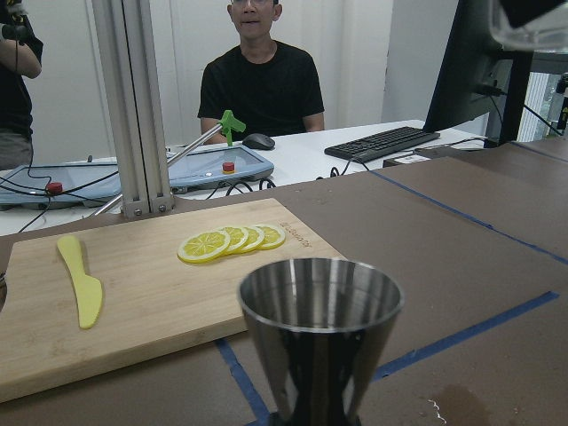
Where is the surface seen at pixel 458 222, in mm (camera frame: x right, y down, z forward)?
(242, 10, 574)

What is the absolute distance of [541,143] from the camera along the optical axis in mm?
979

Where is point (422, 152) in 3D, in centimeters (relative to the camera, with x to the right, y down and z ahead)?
(34.7, -15.8, 103.5)

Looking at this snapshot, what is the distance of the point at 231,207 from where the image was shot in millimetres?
568

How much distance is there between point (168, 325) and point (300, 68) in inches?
56.53

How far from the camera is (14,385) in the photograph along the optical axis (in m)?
0.29

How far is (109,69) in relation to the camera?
488 mm

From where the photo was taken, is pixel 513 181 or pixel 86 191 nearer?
pixel 513 181

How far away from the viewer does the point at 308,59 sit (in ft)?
5.36

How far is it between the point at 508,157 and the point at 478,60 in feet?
0.80

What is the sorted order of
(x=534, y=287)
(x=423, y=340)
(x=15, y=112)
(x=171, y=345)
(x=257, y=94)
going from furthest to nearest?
(x=257, y=94) > (x=15, y=112) > (x=534, y=287) > (x=423, y=340) > (x=171, y=345)

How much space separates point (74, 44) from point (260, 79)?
1142 millimetres

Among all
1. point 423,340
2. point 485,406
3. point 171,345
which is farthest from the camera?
point 423,340

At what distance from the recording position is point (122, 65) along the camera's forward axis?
492 millimetres

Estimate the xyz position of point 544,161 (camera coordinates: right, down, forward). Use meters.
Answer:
(0.528, -0.108, 0.836)

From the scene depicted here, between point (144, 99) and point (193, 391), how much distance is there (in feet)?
1.20

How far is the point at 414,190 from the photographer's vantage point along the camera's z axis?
26.91 inches

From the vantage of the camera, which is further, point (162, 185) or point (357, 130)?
point (357, 130)

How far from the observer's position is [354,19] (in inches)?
90.69

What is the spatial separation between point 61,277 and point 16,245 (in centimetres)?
10.8

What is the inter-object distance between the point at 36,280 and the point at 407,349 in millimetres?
353

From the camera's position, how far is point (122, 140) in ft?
1.72

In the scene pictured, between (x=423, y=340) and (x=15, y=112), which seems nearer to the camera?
(x=423, y=340)
